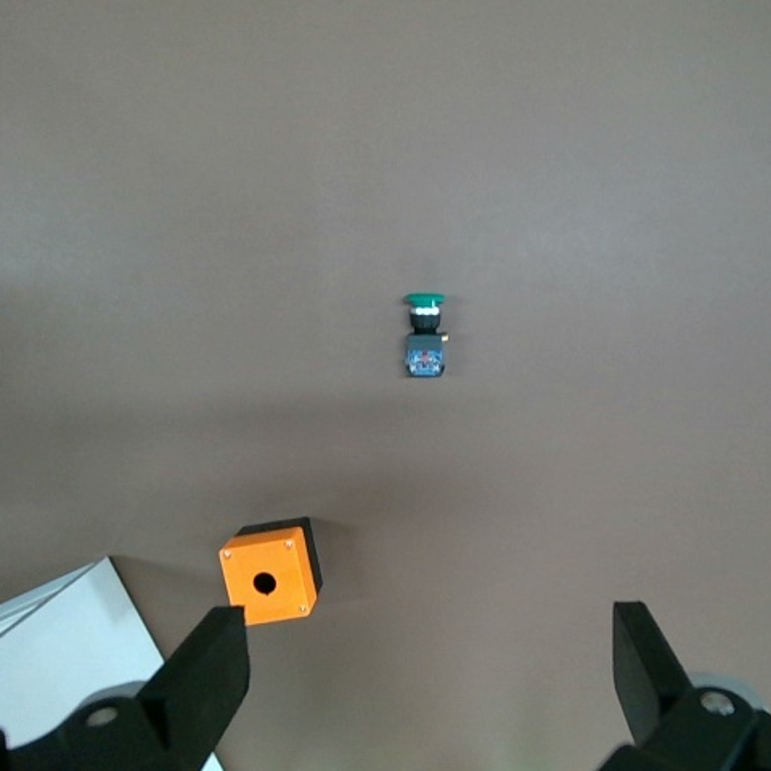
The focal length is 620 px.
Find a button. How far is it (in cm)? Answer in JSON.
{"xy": [423, 336], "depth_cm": 58.6}
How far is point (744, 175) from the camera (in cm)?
59.3
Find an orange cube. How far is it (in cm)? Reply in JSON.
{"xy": [270, 569], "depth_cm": 58.4}
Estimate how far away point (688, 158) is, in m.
0.590
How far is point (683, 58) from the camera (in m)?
0.576
